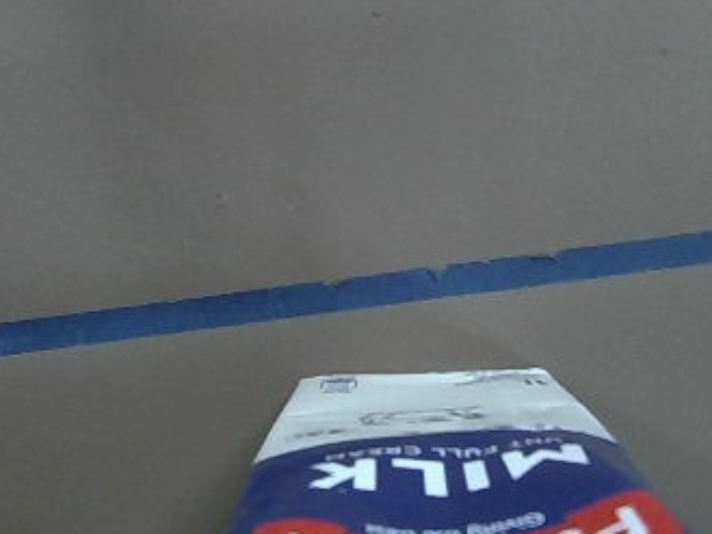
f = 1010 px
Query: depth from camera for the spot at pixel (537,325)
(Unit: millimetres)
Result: About 300 millimetres from the camera.
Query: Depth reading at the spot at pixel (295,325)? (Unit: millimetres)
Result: That's 302 millimetres.
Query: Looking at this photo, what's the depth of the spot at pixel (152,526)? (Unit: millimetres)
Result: Somewhere near 307 millimetres.
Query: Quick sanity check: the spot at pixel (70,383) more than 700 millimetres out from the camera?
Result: No.
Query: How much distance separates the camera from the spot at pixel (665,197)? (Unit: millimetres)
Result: I'd say 297 millimetres.
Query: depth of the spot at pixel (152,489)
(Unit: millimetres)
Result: The depth is 306 millimetres.
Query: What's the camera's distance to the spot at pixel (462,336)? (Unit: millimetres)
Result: I'd estimate 301 millimetres.
